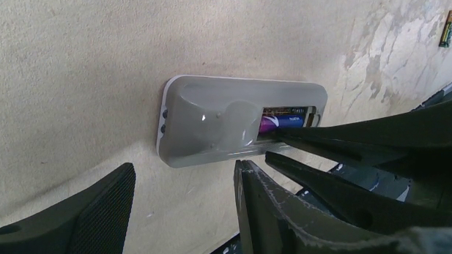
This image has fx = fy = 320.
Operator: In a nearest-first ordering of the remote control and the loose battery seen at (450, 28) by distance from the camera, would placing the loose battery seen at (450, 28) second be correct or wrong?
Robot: Correct.
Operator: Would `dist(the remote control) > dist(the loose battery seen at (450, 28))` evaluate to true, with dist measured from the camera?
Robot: No.
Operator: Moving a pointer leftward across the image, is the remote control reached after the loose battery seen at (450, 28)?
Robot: Yes.
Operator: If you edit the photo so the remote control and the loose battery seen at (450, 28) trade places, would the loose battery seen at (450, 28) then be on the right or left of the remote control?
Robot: Left.
